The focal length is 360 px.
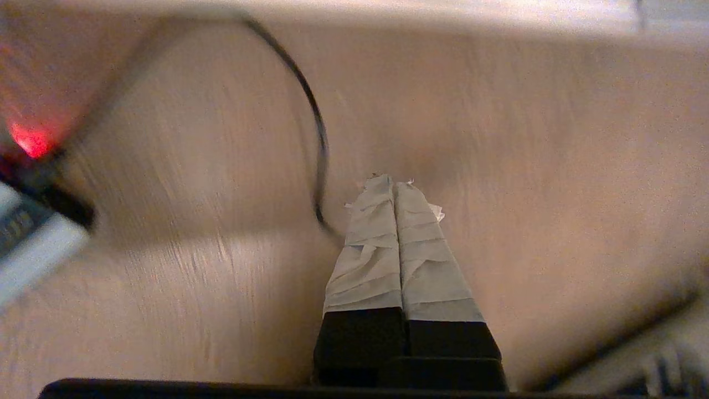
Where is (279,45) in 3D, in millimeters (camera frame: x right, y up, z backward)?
(-93, 200, -455)

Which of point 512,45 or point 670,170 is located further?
point 670,170

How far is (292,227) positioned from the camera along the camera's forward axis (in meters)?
0.578

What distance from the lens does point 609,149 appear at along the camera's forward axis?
3.229 feet

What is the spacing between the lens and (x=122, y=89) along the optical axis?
39.2 centimetres

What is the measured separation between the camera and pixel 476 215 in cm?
80.6

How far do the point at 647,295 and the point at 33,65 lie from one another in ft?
6.025

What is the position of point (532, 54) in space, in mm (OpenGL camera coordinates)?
(343, 287, -685)

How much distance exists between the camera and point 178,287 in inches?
20.65

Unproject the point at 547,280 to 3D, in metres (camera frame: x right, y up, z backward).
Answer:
(0.603, -0.239, -1.108)

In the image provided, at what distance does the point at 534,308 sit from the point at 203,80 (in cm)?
114.3

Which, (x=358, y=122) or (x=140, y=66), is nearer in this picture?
(x=140, y=66)

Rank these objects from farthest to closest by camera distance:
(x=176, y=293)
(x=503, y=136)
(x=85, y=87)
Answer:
1. (x=503, y=136)
2. (x=176, y=293)
3. (x=85, y=87)

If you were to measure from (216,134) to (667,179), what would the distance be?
1412 millimetres

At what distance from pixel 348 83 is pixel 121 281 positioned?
41.5 cm

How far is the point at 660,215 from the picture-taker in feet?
4.130

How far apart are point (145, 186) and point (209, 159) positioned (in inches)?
3.22

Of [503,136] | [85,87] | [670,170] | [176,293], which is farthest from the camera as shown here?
[670,170]

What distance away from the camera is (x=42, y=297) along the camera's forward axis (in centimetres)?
44.0

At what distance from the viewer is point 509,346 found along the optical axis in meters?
1.158

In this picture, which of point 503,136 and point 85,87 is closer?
point 85,87

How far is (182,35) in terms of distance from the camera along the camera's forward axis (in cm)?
39.8

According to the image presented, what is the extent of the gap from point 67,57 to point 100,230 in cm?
19.9
